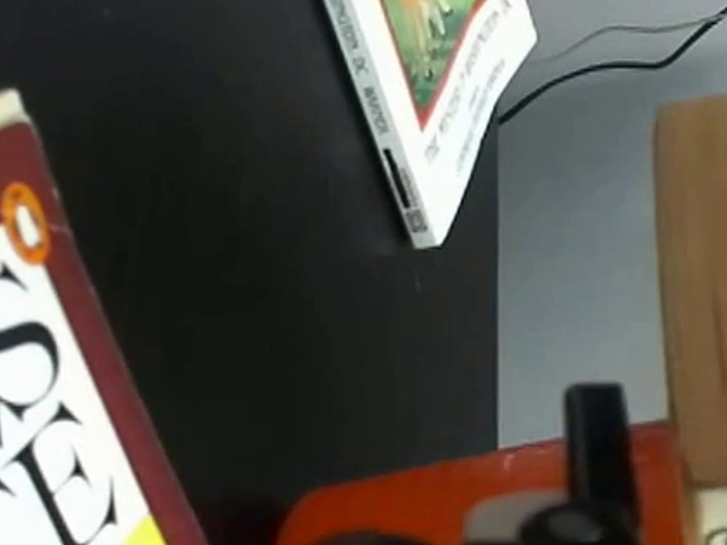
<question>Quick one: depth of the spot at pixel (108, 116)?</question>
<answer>23.4 cm</answer>
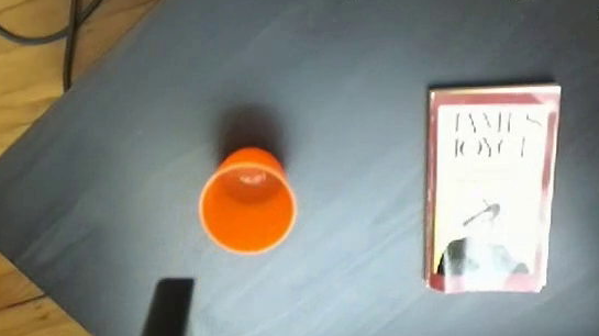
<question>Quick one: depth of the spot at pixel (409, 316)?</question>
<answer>75.5 cm</answer>
